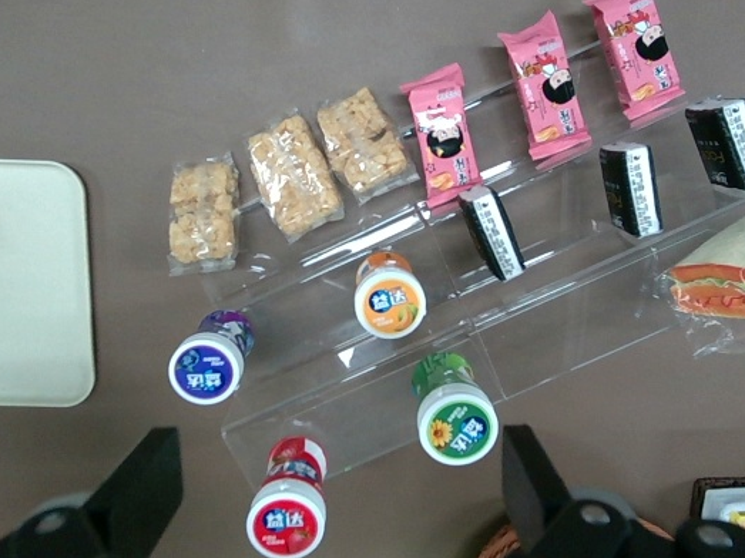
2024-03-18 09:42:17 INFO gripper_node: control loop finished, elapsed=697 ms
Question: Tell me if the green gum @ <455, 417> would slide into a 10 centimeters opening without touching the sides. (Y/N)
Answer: Y.

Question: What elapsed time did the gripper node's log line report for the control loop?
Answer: The log reported an elapsed time of 697 ms.

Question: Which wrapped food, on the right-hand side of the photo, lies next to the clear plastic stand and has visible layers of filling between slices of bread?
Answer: Sandwich

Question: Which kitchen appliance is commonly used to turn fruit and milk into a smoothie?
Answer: A blender

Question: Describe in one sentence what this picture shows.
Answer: A robot gripper's view looks down on a grey-brown surface with wrapped snacks, small white-lidded containers and a sandwich arranged on and around a clear stepped plastic stand, beside a pale tray.

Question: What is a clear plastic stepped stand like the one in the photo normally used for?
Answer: It is normally used to display or organise small items on different levels.

